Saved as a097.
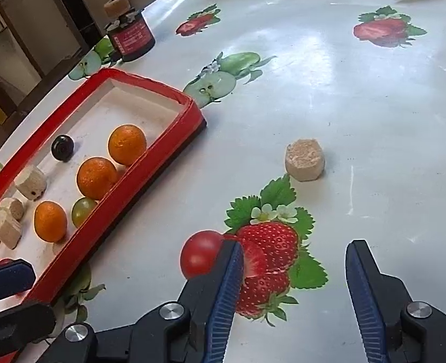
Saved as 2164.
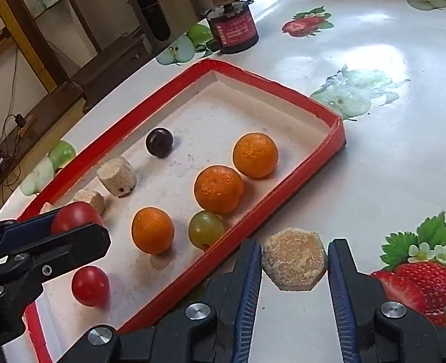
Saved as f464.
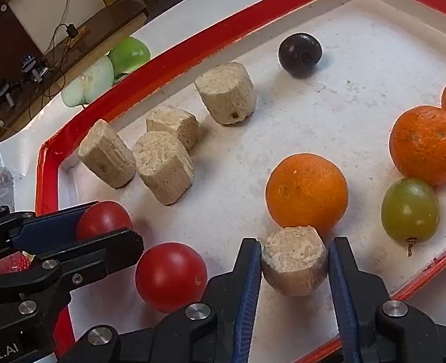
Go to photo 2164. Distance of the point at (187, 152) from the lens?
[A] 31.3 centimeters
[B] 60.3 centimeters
[A]
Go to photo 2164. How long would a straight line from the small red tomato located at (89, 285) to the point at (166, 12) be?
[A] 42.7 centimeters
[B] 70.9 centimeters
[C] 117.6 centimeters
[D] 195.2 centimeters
[D]
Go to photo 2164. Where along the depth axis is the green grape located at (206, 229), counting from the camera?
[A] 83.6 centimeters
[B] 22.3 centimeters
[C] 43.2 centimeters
[B]
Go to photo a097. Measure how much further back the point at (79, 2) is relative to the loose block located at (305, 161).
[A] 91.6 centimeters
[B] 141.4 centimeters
[B]
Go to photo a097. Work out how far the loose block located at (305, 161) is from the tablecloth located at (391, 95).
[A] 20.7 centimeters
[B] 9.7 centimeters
[B]
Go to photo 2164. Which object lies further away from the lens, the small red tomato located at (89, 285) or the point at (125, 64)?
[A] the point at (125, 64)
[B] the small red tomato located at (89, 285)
[A]
